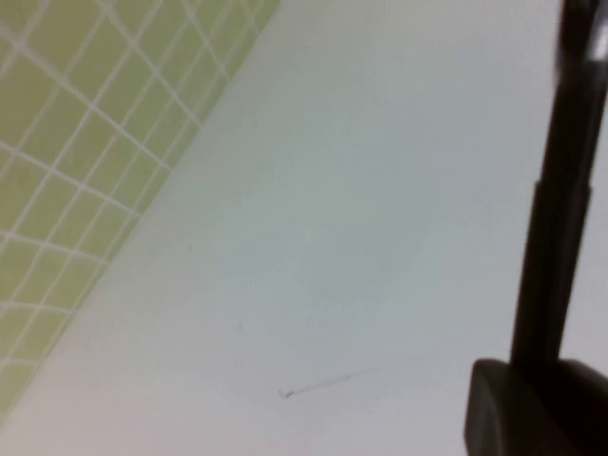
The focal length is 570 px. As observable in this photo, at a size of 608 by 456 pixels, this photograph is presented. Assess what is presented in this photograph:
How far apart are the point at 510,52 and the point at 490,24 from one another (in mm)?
34

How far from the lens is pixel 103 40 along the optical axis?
33.1cm

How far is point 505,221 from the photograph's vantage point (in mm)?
471

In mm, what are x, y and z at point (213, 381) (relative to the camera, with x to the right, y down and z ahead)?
(-71, 112, 460)

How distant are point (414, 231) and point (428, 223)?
13 millimetres

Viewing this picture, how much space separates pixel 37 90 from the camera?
12.20 inches

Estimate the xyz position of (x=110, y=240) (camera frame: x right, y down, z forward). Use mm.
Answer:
(-153, 0, 461)

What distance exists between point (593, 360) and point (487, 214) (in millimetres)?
135

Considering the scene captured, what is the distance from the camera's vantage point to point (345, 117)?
1.688ft

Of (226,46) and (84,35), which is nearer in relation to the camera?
(84,35)

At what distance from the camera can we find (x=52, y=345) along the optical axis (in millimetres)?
473

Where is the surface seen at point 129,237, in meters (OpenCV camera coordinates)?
(-0.144, -0.003, 0.484)

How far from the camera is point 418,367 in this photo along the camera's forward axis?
1.474 feet

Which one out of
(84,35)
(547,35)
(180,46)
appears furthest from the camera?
(547,35)

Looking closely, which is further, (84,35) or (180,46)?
(180,46)

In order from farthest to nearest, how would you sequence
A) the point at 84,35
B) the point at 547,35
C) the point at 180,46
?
the point at 547,35
the point at 180,46
the point at 84,35

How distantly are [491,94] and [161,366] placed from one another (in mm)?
362

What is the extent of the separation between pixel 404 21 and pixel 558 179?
48.3cm

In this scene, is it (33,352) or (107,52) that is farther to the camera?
(33,352)

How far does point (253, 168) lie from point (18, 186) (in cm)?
21.3

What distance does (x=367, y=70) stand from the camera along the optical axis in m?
0.52

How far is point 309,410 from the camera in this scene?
447mm

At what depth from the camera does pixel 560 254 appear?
96 mm
